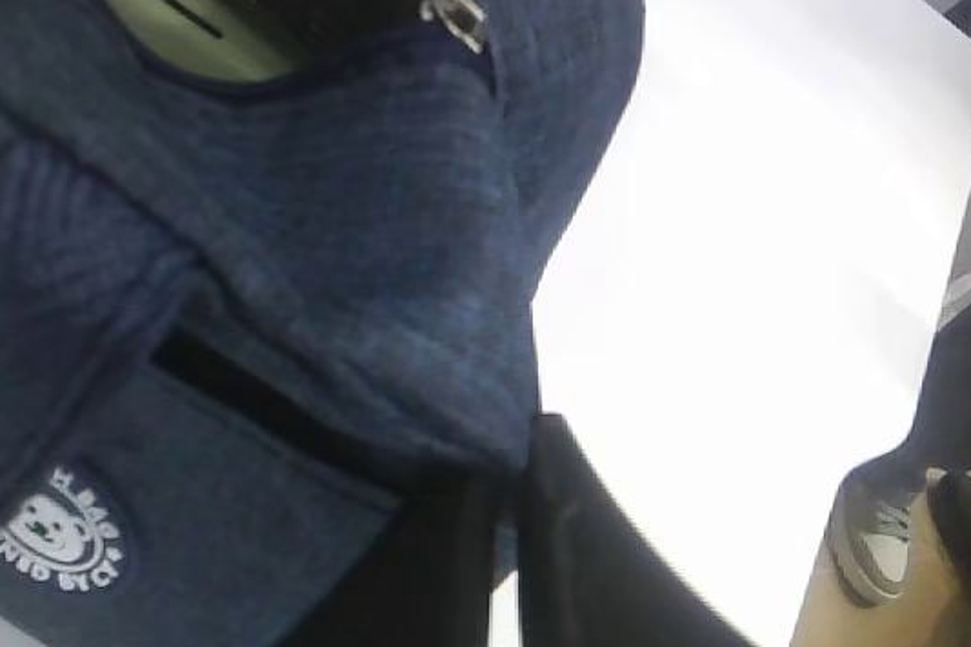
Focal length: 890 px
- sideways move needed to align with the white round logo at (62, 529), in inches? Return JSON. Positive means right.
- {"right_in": -2.8}
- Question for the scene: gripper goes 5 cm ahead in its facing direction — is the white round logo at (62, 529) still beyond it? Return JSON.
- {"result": false}
